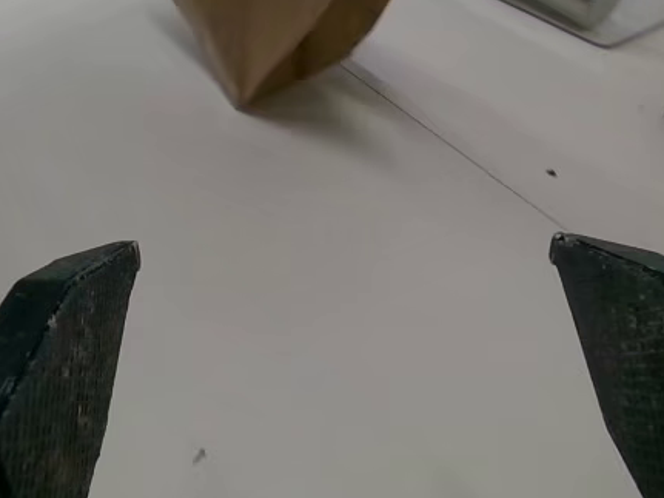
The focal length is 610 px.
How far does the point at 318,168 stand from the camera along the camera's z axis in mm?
336

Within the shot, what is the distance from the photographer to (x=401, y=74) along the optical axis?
16.61 inches

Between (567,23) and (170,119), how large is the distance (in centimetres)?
35.5

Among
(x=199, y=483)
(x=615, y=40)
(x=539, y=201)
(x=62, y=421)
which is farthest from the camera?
(x=615, y=40)

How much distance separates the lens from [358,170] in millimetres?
340

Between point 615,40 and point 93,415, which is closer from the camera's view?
point 93,415

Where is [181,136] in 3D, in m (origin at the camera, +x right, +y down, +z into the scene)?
(-0.087, -0.065, 0.341)

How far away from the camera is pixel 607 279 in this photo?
0.293 feet

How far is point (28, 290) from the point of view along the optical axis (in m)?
0.073

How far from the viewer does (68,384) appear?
0.072 meters

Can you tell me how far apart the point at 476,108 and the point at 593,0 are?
179 millimetres

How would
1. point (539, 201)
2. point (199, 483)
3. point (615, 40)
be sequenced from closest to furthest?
point (199, 483)
point (539, 201)
point (615, 40)

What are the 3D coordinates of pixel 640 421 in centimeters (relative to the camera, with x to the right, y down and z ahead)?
(3.9, 2.2, 8.2)

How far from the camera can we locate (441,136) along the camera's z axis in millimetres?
373

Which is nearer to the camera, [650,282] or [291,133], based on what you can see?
[650,282]

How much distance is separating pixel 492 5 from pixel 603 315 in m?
0.504

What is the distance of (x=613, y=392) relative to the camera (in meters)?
0.089

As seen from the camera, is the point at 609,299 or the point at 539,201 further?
the point at 539,201

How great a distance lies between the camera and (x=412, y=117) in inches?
15.20

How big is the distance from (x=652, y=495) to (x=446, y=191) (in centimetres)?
26.5

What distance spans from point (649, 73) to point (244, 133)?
1.068 ft

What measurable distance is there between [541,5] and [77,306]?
1.789 feet

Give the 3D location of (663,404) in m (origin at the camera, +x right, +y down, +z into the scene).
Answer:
(0.040, 0.019, 0.077)
